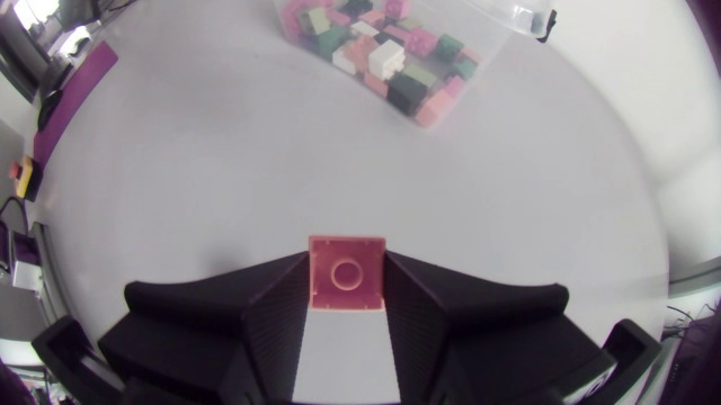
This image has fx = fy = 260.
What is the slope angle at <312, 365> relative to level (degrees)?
0 deg

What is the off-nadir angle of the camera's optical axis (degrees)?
16 deg

